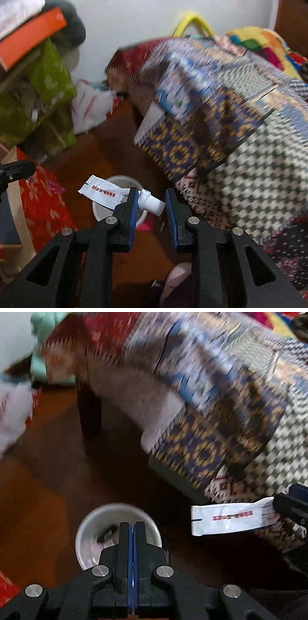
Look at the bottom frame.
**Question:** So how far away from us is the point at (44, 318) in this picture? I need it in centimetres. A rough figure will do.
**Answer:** 58 centimetres

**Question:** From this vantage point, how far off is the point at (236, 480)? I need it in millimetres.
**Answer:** 374 millimetres

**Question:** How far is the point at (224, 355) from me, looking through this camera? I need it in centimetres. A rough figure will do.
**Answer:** 32 centimetres

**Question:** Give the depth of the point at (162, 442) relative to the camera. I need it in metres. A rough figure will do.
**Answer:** 0.35 metres

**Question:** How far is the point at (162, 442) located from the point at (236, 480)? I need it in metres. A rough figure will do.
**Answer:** 0.16 metres

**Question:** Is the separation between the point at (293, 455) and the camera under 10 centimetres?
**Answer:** no

